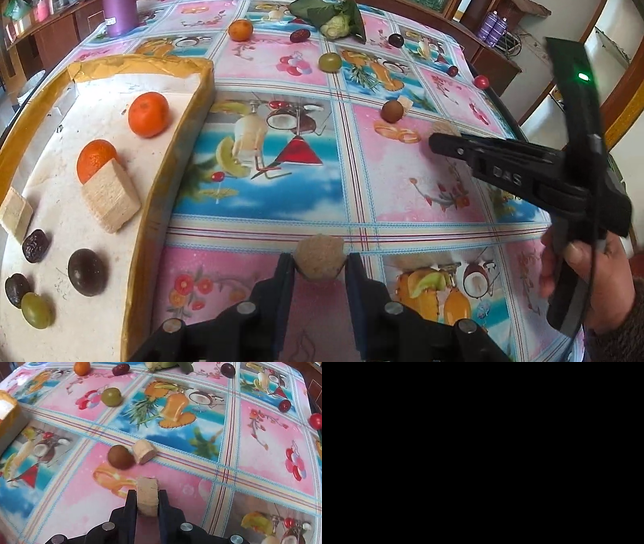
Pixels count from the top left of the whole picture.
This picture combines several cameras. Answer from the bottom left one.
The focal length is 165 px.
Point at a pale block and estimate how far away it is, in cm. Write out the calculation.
Position in the image: (147, 497)
Opposite edges: (136, 497), (158, 496)
Apparent size = sqrt((158 - 136)^2 + (497 - 496)^2) = 22 px
Real size: about 1.4 cm
Distance from the camera = focal length * real size / apparent size = 165 * 1.4 / 22 = 10.5 cm
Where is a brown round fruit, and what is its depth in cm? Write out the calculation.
Position in the image: (120, 456)
Opposite edges: (112, 466), (128, 450)
Apparent size = sqrt((128 - 112)^2 + (466 - 450)^2) = 23 px
Real size: about 2.0 cm
Distance from the camera = focal length * real size / apparent size = 165 * 2.0 / 23 = 14.3 cm
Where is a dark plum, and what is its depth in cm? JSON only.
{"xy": [227, 370], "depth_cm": 23.2}
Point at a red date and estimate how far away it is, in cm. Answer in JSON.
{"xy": [121, 369], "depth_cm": 24.2}
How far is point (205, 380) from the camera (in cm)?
23.4
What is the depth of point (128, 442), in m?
0.168
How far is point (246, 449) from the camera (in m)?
0.155
